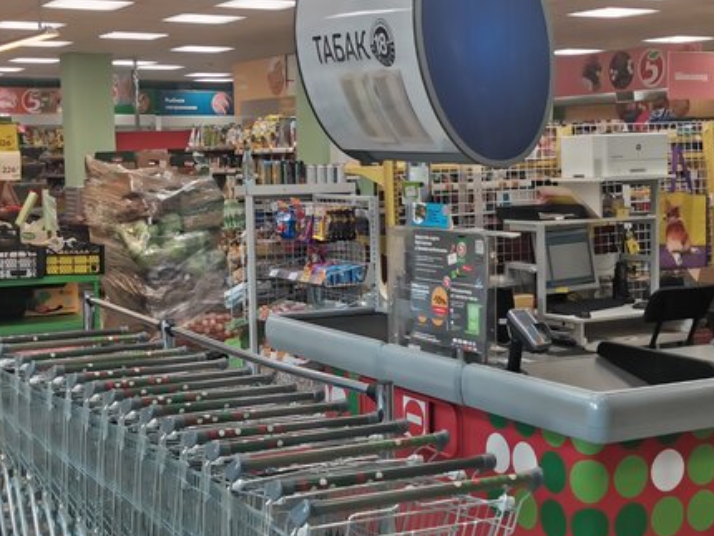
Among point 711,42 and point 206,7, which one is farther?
point 711,42

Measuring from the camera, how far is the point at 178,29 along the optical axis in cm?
1509

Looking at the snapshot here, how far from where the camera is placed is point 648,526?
14.0ft

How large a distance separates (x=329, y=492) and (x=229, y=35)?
44.4ft

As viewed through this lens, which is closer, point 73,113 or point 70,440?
point 70,440

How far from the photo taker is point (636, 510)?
4235 mm

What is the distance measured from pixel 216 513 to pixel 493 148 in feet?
4.14

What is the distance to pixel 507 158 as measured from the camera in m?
3.59

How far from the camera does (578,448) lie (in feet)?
13.8

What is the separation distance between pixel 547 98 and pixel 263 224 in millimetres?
4276

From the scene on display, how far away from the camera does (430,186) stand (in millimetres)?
6546

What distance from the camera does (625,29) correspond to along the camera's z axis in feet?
52.5

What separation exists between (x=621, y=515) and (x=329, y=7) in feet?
6.39

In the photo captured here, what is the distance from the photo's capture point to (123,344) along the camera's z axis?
5222 mm

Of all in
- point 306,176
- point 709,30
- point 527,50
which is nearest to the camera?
point 527,50

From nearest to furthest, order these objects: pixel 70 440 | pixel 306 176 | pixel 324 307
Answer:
pixel 70 440, pixel 324 307, pixel 306 176

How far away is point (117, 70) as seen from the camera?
20.2m

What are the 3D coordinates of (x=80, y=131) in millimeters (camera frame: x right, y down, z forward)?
(-3833, -1880, 17451)

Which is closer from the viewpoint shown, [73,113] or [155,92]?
[73,113]

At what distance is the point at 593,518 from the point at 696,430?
0.47m

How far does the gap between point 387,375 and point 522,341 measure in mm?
704

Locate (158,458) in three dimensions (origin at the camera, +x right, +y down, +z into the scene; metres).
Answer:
(-0.57, 0.55, 3.55)

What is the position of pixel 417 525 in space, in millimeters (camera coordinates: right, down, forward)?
(190, 808, 3894)
